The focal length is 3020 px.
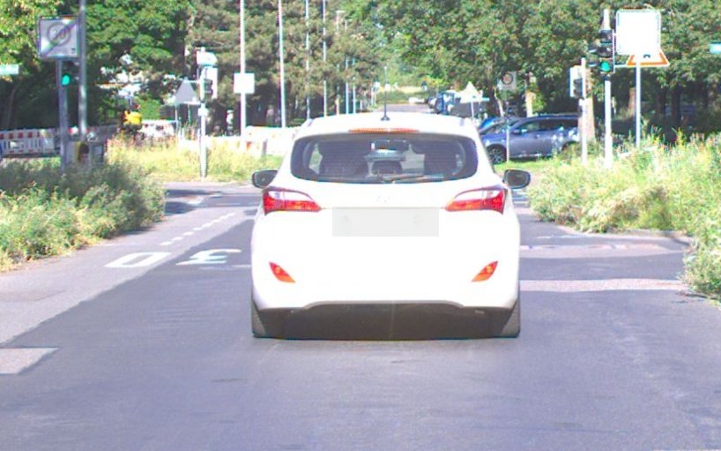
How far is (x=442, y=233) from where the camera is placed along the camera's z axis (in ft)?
62.3

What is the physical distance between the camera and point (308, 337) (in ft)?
65.0

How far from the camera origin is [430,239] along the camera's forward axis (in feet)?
62.1

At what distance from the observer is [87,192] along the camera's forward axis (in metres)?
41.5

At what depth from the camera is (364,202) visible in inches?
748

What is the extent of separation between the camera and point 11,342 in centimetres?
2051

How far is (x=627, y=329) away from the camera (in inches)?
817

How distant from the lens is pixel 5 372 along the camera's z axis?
58.8 feet
